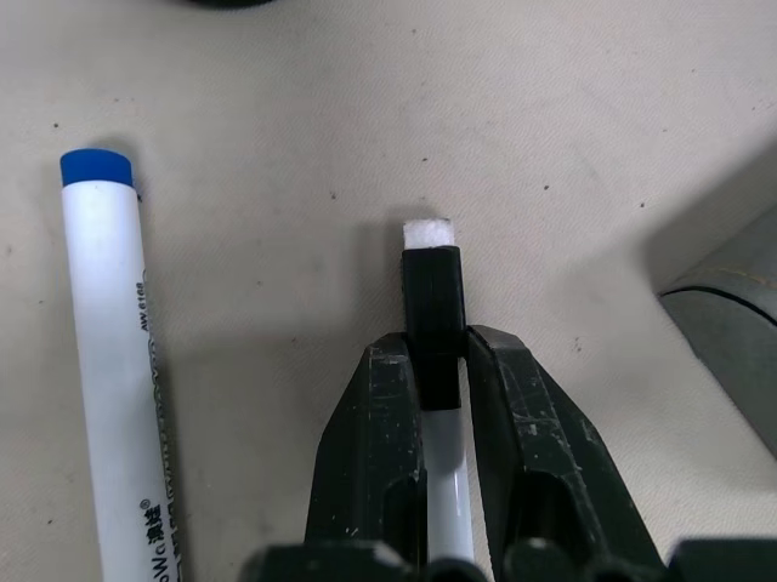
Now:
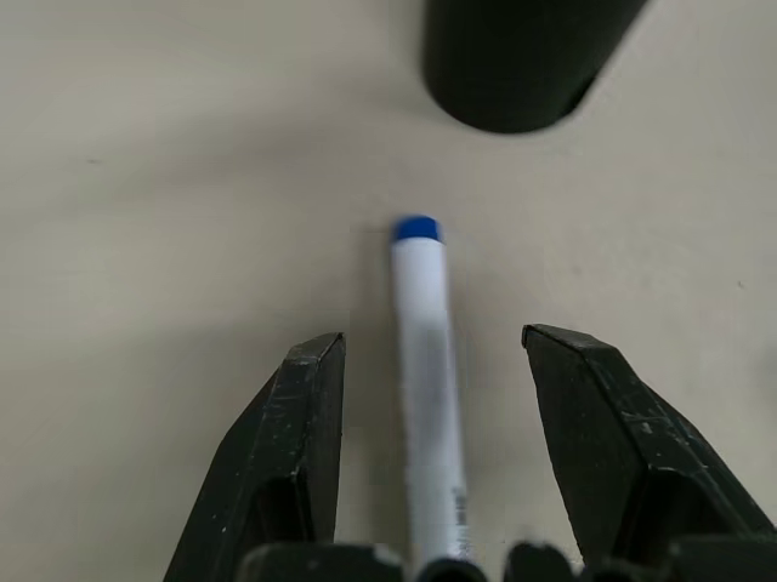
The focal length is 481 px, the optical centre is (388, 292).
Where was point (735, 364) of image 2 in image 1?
[532, 312]
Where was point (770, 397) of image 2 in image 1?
[568, 345]
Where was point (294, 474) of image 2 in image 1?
on the gripper
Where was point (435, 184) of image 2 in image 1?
[158, 126]
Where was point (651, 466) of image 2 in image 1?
on the gripper
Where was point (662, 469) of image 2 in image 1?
on the gripper
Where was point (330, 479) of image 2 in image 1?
on the gripper
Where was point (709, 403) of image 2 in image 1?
hidden
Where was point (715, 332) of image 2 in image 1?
[513, 276]
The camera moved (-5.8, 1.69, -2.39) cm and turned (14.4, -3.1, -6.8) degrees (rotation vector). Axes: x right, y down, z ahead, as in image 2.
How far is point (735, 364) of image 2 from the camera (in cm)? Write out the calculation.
In image 1: (532, 312)
Lens distortion: small
Corrected for the turn = (532, 312) rotated by (-14.4, 3.1, 6.8) degrees = (558, 458)
Shift in x = 558 − 735 = -177 px
Pixels from centre = 558 − 388 = 170 px
Depth = (focal length × move right − pixels from centre × move ahead) ÷ shift = (481 × (-5.8) − 170 × (-2.39)) ÷ (-177) = (-2789.8 − (-406.3)) ÷ (-177) = -2383.5 ÷ (-177) = 13.5 cm
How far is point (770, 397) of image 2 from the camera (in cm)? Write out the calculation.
In image 1: (568, 345)
Lens distortion: too large to triangulate
Depth by eye ≈ 12.7 cm
